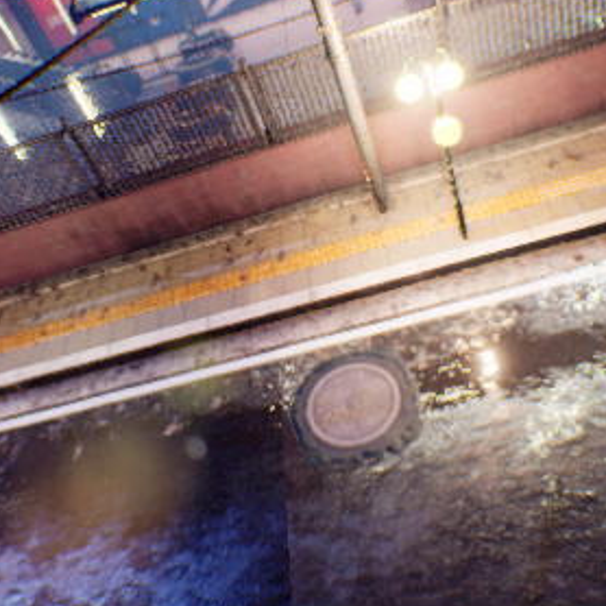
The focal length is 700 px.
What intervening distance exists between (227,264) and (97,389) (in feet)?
7.75

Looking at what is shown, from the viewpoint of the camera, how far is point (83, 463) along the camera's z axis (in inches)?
329

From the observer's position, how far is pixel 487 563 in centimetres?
624

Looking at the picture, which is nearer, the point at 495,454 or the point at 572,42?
the point at 495,454

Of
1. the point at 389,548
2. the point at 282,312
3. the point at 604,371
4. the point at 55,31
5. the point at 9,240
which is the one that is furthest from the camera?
the point at 55,31

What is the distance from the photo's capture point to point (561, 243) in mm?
8272

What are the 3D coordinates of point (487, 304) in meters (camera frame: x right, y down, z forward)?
(2.11, -0.02, 8.08)

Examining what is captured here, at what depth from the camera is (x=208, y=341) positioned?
904 cm

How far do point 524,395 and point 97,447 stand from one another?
16.2ft

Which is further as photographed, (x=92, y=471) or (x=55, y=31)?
(x=55, y=31)

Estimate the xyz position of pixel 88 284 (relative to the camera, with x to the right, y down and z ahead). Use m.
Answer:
(-3.19, -0.31, 10.32)

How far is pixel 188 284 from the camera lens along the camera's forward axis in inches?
378

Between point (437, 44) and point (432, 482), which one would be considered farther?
point (437, 44)

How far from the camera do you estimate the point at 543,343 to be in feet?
24.6

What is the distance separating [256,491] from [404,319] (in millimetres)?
2600

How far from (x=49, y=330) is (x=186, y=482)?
352 centimetres

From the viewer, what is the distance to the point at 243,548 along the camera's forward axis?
7.03m

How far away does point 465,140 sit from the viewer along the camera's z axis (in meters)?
9.45

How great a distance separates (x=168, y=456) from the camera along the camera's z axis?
804 centimetres

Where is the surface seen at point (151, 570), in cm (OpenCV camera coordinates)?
(-152, 263, 718)

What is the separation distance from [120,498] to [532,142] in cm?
687

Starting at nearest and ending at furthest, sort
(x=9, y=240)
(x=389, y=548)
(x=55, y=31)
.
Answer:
(x=389, y=548) → (x=9, y=240) → (x=55, y=31)

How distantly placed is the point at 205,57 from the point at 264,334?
1969 cm
